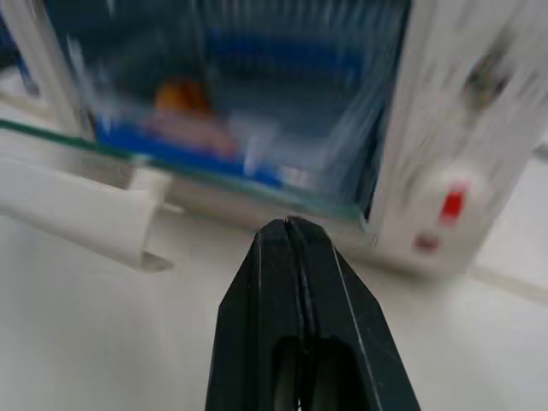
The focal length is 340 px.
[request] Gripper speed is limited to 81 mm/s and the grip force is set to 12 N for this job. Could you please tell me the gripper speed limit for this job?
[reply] The gripper speed limit is 81 mm/s.
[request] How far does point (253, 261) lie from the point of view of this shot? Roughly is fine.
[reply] about 7 centimetres
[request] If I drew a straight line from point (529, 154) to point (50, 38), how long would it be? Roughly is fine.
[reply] about 29 centimetres
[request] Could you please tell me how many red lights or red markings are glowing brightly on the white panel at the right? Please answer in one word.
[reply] One
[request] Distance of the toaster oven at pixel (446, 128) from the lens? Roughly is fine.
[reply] about 15 centimetres
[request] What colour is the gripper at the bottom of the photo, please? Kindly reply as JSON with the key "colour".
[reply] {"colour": "black"}
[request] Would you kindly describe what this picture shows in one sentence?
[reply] A dark, pointed gripper reaches towards a blurry white appliance that looks like a toaster oven, with a glass front and a control panel, on a pale surface.
